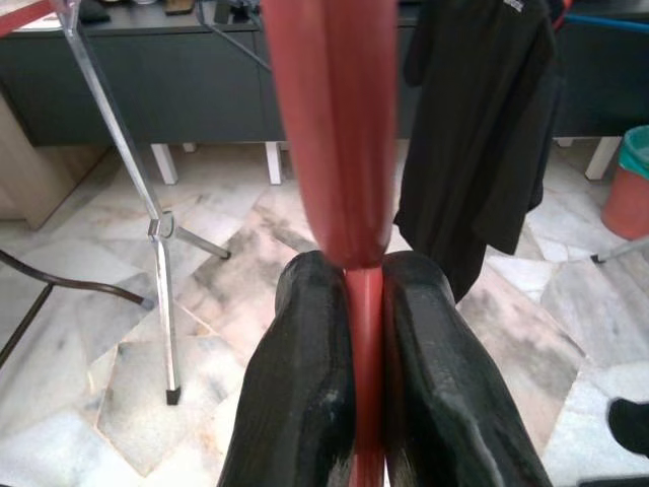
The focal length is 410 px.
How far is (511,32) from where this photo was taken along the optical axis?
493 millimetres

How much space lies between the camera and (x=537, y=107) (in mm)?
481

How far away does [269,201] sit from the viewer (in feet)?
4.544

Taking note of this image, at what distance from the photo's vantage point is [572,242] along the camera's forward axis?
3.897 ft

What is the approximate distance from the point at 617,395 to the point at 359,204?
1043 millimetres

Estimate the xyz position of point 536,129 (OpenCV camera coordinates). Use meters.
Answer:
(0.252, -0.133, 0.488)

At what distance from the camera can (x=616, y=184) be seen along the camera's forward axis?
116.9 cm

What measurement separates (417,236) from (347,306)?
750 mm

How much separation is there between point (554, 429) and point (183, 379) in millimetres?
783

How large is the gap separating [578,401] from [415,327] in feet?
3.237

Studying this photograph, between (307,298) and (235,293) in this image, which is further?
(235,293)

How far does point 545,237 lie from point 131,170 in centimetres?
111.2

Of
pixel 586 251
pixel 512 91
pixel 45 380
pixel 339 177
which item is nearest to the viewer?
pixel 339 177

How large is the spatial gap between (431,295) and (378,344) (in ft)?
0.044

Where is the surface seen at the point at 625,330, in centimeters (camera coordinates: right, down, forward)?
(71.0, 21.5, 96.4)

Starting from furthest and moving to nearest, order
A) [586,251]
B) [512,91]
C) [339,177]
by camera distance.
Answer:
1. [586,251]
2. [512,91]
3. [339,177]

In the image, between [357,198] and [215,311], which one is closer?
[357,198]

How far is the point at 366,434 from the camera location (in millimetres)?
74

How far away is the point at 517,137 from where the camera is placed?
1.691 feet

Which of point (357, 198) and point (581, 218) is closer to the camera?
point (357, 198)

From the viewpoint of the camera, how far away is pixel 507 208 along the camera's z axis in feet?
1.791

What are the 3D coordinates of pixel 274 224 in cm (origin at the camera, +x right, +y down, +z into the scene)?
(-16.5, -4.9, 129.5)

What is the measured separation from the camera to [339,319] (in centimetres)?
6.8
